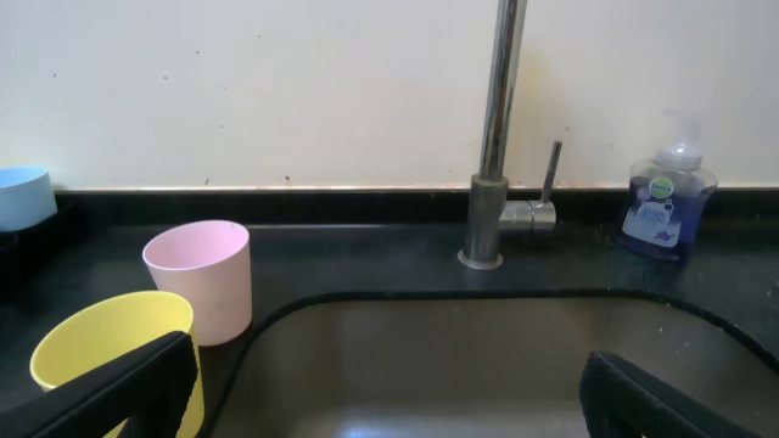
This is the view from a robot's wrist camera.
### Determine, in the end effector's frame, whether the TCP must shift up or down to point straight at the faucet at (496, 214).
Down.

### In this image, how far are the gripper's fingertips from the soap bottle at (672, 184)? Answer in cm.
Roughly 44.6cm.

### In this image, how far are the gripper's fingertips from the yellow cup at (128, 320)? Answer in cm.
Roughly 22.6cm.

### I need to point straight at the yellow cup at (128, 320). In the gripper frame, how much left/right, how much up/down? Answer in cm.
16.7cm to the left / 9.7cm down.

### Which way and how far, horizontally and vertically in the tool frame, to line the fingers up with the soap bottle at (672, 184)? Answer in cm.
29.4cm to the right / 8.6cm down.

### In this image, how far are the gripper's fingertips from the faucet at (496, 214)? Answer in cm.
Roughly 32.6cm.

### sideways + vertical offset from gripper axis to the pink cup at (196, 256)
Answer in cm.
16.2cm to the left / 10.3cm down.

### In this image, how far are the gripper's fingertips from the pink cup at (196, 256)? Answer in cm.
Roughly 28.0cm.

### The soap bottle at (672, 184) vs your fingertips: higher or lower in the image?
Higher.

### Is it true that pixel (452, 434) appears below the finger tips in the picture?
Yes.

